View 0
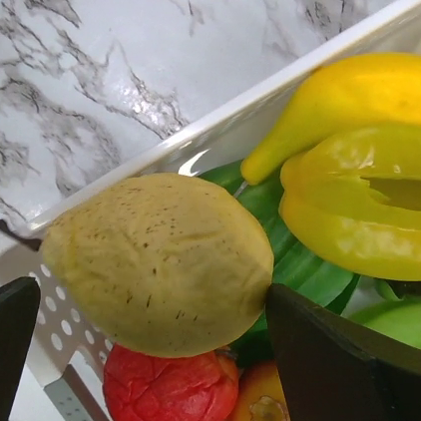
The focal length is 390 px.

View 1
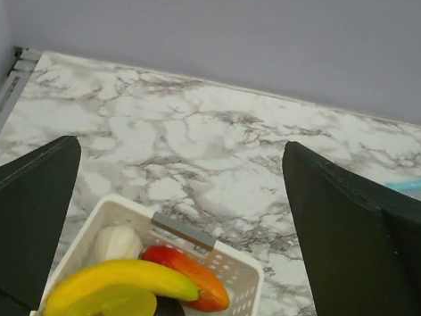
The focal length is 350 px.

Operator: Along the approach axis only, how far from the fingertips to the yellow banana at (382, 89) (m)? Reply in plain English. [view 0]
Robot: Looks like 0.058 meters.
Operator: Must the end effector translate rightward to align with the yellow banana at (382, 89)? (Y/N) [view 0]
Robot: Y
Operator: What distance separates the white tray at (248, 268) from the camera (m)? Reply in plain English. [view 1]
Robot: It's roughly 0.402 meters from the lens.
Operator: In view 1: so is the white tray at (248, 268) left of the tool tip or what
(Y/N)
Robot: N
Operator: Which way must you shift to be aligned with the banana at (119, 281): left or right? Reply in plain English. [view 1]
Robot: Hmm, left.
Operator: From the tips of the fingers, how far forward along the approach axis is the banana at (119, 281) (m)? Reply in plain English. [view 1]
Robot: Something like 0.008 meters.
